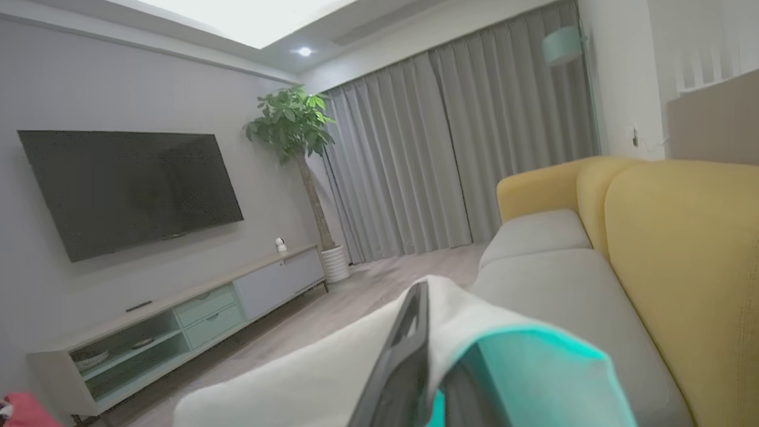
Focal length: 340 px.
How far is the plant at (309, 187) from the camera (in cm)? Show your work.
Physical size ≈ 160.2 cm
Edges: (277, 92), (330, 249)
Size in the image = √((330 − 277)² + (249 − 92)²) = 166 px
Depth = focal length × physical size / size in the image = 340 × 160.2 / 166 = 328.1 cm
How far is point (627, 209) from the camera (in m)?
1.042
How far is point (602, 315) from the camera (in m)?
0.927
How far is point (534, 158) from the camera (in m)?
3.503
